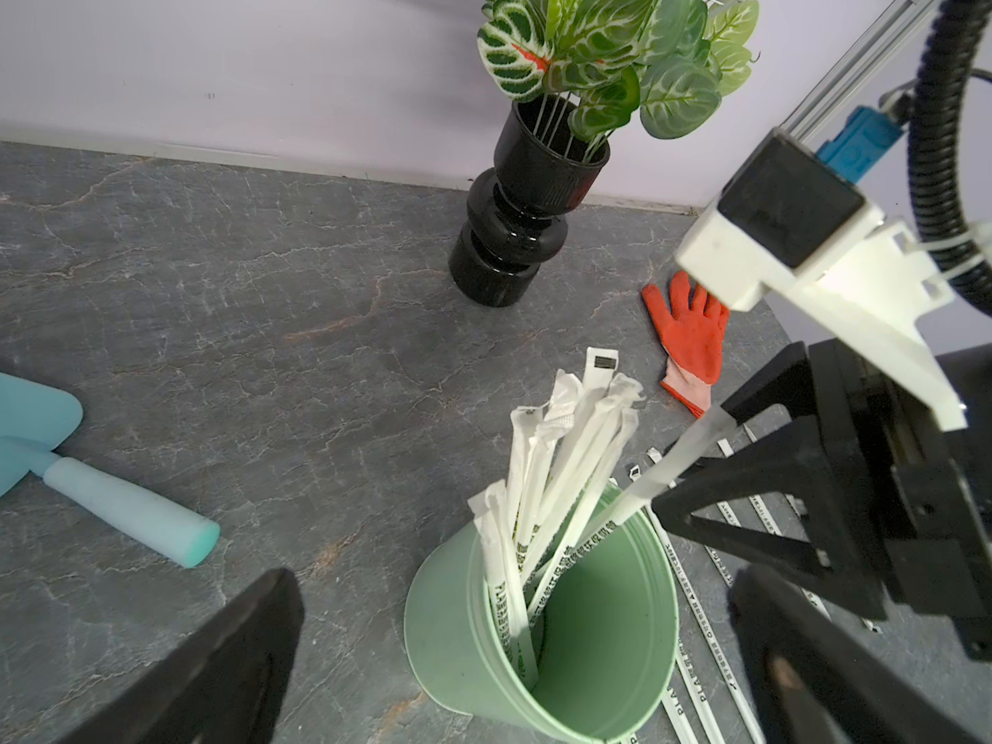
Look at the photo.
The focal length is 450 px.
> Figure out the distance from the fingertips to the mint-green cup.
(A) 0.278 meters (B) 0.118 meters (C) 0.181 meters
C
